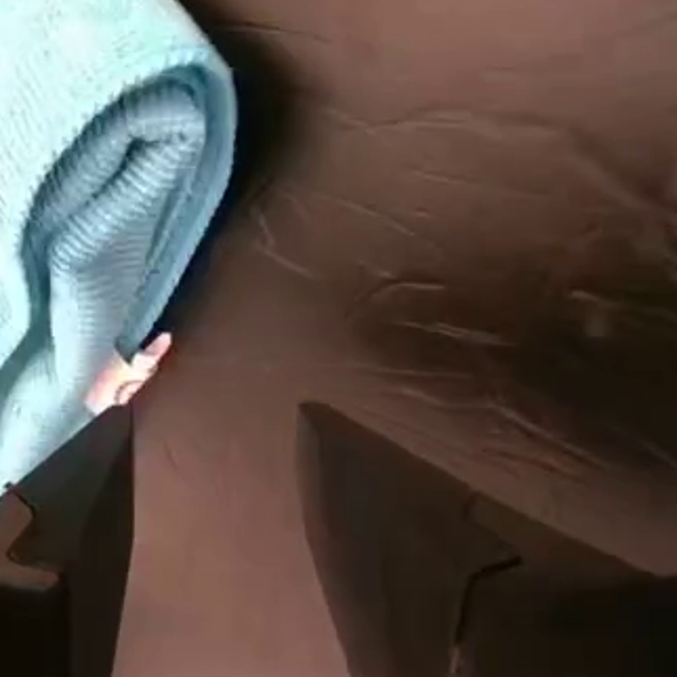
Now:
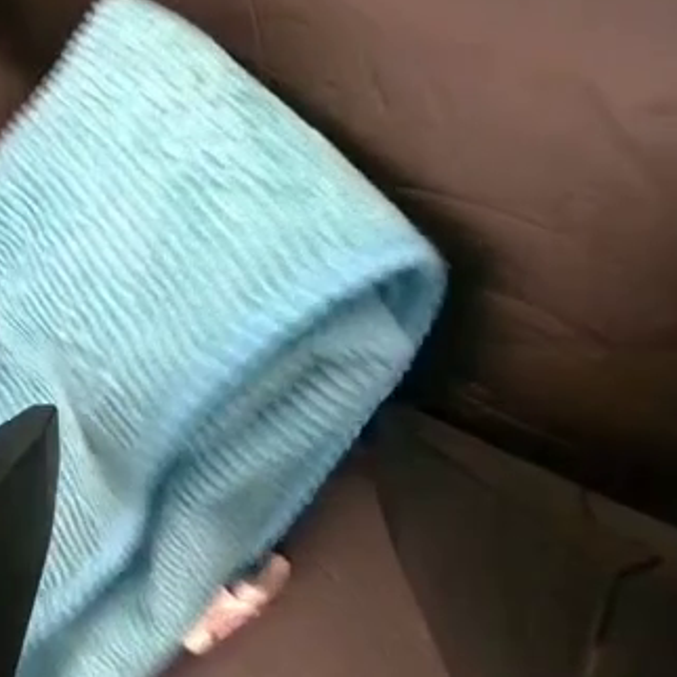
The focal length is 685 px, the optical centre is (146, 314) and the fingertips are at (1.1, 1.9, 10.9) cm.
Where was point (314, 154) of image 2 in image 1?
out of view
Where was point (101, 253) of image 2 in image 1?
out of view
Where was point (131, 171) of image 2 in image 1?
[4, 12]
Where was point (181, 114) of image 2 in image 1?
out of view
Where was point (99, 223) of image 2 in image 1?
out of view
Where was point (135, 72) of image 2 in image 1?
out of view
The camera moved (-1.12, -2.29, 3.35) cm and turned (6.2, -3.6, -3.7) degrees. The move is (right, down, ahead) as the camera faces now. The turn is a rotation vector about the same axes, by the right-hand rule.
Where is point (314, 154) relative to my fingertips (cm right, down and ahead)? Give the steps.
In image 1: out of view, so can't triangulate
Depth by eye ≈ 10.8 cm
Right of the camera = (x − centre x) × depth ÷ focal length = (314 − 146) × 10.8 ÷ 685 = 2.6 cm
Down from the camera = (y − centre y) × depth ÷ focal length = (154 − 314) × 10.8 ÷ 685 = -2.5 cm
Offset = (right, down, depth) − fingertips = (2.6, -2.5, 10.8) − (1.1, 1.9, 10.9) = (1.5, -4.4, -0.1) cm
Between the fingers? no
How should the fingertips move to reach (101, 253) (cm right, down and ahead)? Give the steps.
In image 1: out of view, so can't triangulate
Depth by eye ≈ 12.6 cm
Right of the camera = (x − centre x) × depth ÷ focal length = (101 − 146) × 12.6 ÷ 685 = -0.8 cm
Down from the camera = (y − centre y) × depth ÷ focal length = (253 − 314) × 12.6 ÷ 685 = -1.1 cm
Offset = (right, down, depth) − fingertips = (-0.8, -1.1, 12.6) − (1.1, 1.9, 10.9) = (-1.9, -3.0, 1.7) cm
Between the fingers? no
